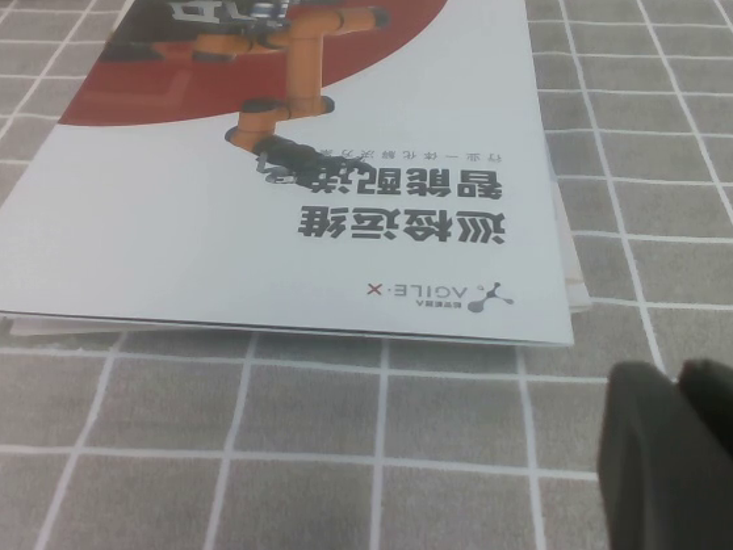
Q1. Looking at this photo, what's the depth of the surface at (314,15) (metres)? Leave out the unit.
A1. 0.412

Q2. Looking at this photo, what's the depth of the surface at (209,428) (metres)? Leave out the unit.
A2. 0.253

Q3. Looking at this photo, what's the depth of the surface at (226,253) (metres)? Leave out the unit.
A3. 0.282

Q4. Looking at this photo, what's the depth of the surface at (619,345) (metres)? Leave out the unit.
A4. 0.277

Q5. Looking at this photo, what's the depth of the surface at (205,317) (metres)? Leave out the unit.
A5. 0.261

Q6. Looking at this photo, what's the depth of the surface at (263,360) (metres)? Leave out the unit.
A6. 0.273

